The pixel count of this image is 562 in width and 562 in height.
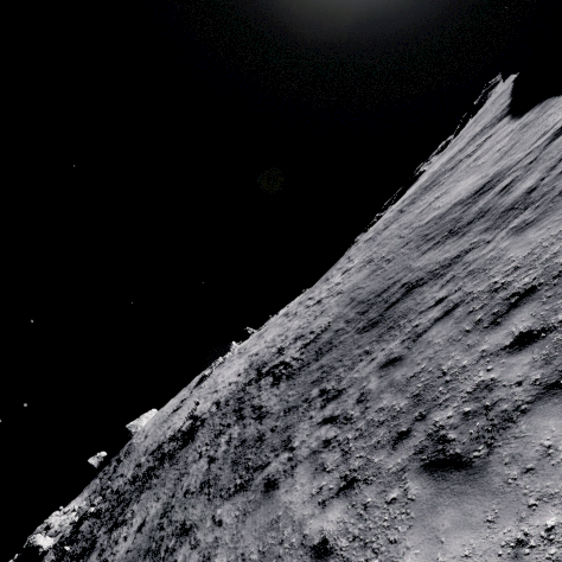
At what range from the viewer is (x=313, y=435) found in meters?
9.77

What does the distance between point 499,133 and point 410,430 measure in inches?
802

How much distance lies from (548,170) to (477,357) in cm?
671

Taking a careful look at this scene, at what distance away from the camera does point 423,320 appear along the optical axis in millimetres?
9223

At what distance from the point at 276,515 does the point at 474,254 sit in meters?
7.62

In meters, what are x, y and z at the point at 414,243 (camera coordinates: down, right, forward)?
(-1.68, 5.75, 16.98)

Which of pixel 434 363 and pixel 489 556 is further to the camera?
pixel 434 363

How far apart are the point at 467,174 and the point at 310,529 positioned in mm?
18136

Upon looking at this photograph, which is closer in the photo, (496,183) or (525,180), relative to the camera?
(525,180)

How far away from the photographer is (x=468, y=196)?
15.6 m

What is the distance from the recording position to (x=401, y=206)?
99.7 ft

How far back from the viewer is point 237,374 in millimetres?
29781

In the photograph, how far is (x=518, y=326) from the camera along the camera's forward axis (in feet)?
18.4

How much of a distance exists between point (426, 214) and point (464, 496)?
17.5m

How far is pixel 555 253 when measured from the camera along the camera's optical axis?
244 inches

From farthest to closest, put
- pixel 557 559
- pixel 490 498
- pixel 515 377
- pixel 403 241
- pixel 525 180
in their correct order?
pixel 403 241 → pixel 525 180 → pixel 515 377 → pixel 490 498 → pixel 557 559

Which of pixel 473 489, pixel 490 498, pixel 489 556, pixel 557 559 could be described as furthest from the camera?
pixel 473 489

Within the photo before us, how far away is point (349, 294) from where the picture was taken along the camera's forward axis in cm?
1923

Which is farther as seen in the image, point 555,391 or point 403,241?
point 403,241

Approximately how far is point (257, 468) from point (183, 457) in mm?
12045

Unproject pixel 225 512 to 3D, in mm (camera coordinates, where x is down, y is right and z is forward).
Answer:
(6353, -1557, 10771)

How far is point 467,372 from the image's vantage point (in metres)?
5.91

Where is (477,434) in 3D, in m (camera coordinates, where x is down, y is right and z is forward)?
(1.79, 2.28, 4.79)
